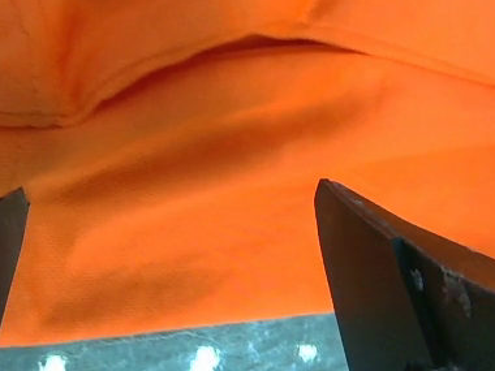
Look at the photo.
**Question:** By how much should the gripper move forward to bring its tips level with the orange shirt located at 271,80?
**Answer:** ~1.4 in

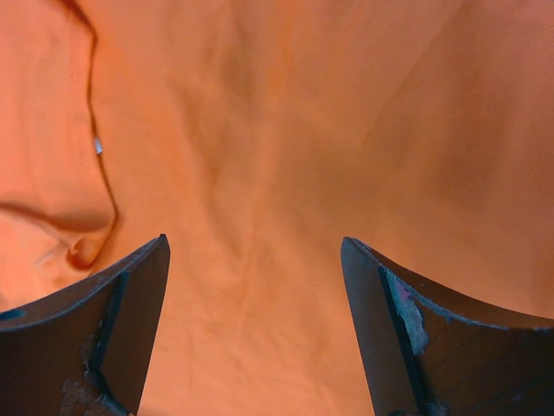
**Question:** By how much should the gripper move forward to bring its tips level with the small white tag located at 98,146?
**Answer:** ~4.2 in

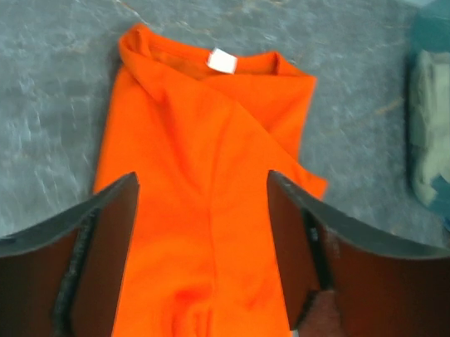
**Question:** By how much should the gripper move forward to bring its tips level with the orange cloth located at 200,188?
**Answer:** ~2.5 in

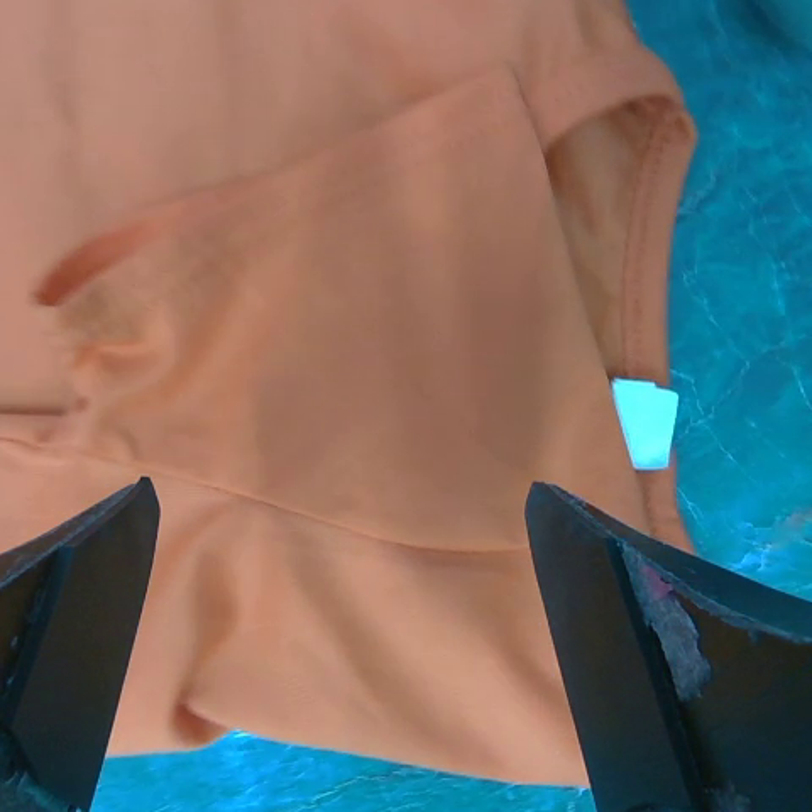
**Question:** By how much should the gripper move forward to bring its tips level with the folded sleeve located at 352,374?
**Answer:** ~2.5 in

